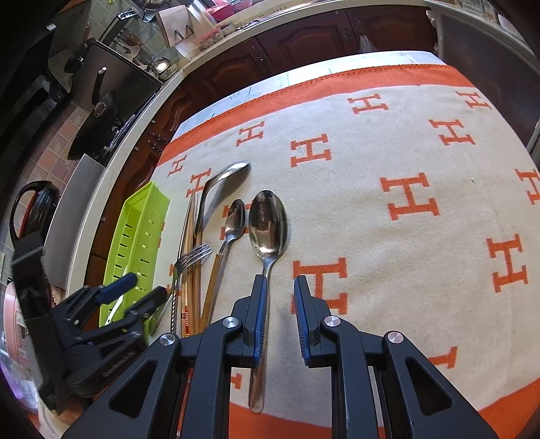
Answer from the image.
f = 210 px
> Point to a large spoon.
[268, 223]
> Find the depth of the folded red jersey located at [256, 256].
not in the image
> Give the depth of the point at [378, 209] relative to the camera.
~16.3 centimeters
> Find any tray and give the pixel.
[138, 230]
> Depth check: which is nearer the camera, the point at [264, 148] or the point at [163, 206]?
the point at [264, 148]
